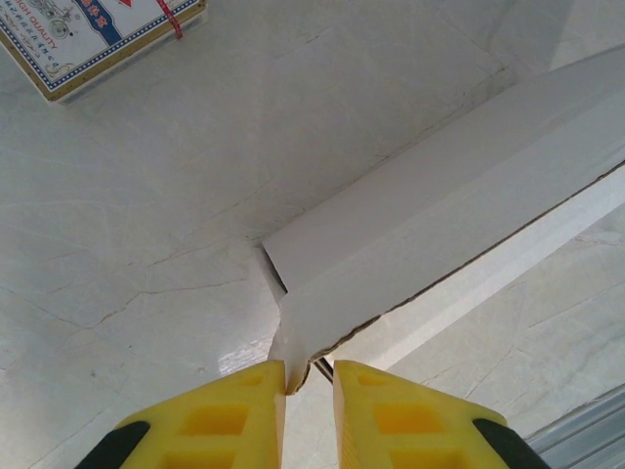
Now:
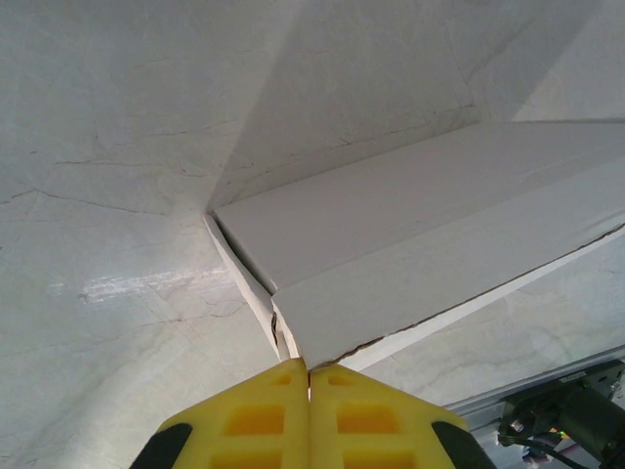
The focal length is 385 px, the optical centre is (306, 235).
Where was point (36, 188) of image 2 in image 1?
[140, 290]
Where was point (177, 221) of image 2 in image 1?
[256, 281]
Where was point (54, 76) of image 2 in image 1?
[126, 200]
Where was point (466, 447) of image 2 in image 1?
on the gripper
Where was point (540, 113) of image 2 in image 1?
[591, 41]
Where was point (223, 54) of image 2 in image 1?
[245, 128]
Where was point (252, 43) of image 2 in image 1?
[266, 108]
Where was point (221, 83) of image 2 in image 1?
[252, 152]
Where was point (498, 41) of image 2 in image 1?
out of view
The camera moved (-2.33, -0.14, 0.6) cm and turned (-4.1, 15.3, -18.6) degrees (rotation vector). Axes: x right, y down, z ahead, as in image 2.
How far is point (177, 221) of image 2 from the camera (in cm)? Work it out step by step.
In image 1: (256, 281)
Lens distortion: small
With the camera's turn undone = (256, 281) rotated by (4.1, -15.3, 18.6) degrees = (138, 219)
Parallax in x = 138 − 177 = -39 px
Pixels from centre = 138 − 306 = -168 px
Depth = (focal length × move right − pixels from centre × move ahead) / parallax = (385 × (-2.33) − (-168) × 0.6) / (-39) = (-897.05 − (-100.8)) / (-39) = -796.25 / (-39) = 20.4 cm
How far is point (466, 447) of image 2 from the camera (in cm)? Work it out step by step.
In image 1: it moves with the camera, so can't triangulate
Estimated depth ≈ 5.7 cm
